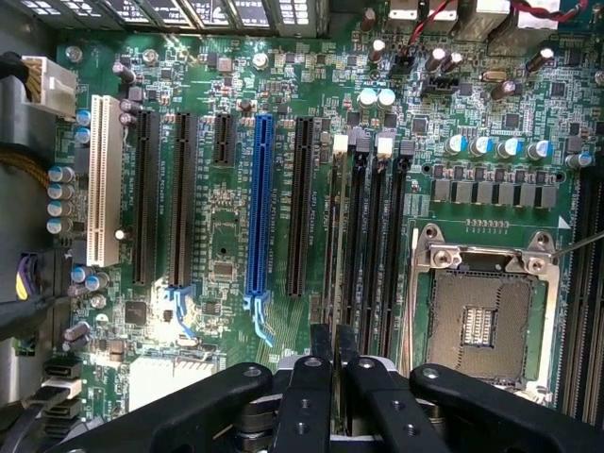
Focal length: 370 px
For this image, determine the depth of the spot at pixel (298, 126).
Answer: Approximately 18.1 centimetres
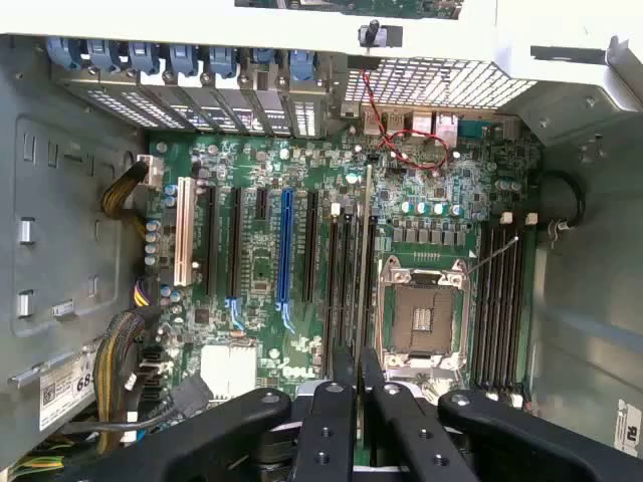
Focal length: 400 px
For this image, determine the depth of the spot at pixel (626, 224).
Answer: Approximately 23.7 centimetres
